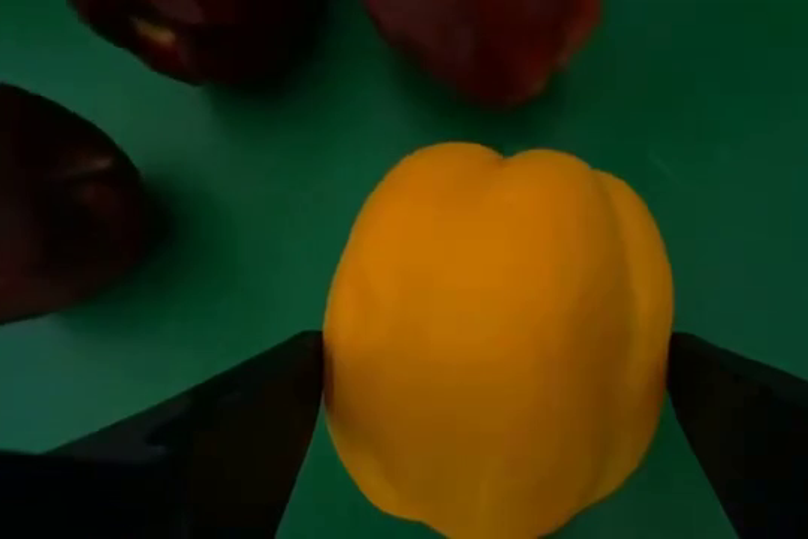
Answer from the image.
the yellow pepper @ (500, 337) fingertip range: 2.5 cm
